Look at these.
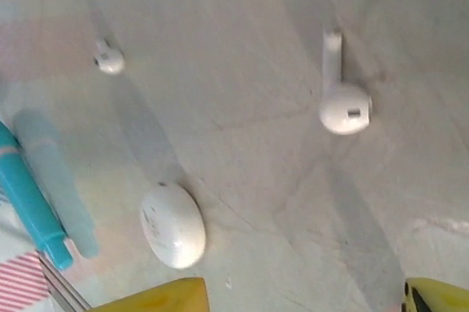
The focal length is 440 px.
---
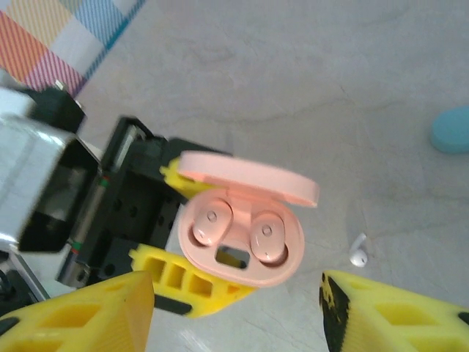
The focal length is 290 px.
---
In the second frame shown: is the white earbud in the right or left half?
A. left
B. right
B
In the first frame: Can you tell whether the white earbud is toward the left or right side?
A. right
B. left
B
